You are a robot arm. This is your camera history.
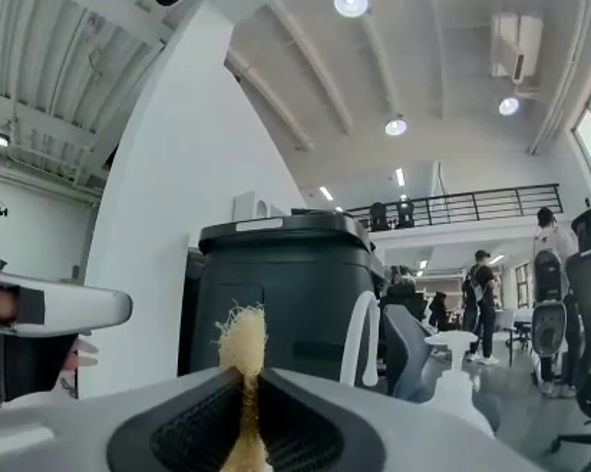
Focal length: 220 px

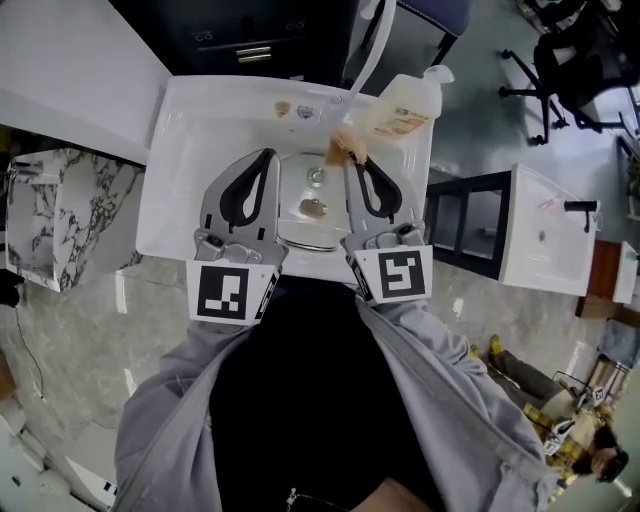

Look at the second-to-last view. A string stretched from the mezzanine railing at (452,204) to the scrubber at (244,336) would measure 5.97 m.
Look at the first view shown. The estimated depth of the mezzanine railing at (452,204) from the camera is 4.71 m.
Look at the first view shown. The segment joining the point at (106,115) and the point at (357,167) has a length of 5.30 m.
